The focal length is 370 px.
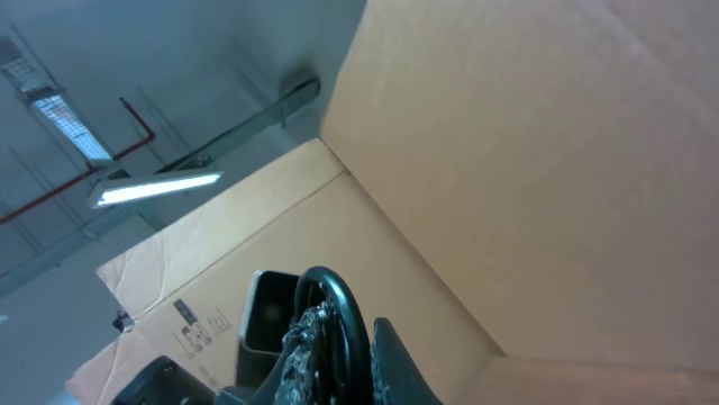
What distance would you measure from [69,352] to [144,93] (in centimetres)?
270.8

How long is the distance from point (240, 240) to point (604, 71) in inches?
38.04

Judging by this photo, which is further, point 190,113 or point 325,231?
point 190,113

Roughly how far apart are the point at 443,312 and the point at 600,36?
0.797m

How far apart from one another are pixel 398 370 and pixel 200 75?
13.041 ft

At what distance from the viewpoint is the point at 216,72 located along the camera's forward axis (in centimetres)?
358.9

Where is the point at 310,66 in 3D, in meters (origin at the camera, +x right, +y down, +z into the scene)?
(-0.528, -1.539, 4.190)

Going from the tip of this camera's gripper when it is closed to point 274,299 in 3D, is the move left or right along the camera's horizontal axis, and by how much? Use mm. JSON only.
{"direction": "left", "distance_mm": 44}

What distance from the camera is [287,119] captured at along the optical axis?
4.848 meters

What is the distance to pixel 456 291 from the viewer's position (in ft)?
3.111

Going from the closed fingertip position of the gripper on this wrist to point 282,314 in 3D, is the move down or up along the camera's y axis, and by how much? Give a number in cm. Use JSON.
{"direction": "down", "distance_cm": 2.6}

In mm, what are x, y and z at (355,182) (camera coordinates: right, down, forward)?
(-3, -56, 1150)

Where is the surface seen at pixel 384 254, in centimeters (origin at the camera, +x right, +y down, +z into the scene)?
(8.2, 15.6, 105.5)

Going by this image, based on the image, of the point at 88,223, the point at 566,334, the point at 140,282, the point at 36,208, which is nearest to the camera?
the point at 566,334

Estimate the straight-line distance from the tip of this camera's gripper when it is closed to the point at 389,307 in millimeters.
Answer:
948

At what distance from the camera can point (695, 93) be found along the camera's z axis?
34.9 cm

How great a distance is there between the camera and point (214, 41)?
3.280 metres

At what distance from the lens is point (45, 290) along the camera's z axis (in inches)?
151.59

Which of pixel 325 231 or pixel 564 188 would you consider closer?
pixel 564 188

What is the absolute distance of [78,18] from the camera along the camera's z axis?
8.420ft

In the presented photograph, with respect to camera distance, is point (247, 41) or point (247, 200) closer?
point (247, 200)

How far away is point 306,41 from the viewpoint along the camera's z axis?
383.0 centimetres

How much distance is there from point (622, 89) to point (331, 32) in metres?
3.642

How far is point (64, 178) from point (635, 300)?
449.2 cm

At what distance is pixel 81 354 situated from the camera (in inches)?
143.61

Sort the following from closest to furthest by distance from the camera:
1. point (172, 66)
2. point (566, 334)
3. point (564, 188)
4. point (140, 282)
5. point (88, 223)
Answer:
point (564, 188) → point (566, 334) → point (140, 282) → point (172, 66) → point (88, 223)

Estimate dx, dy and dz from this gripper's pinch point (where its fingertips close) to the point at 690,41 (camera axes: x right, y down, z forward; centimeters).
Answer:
(30.5, -18.0, 23.6)
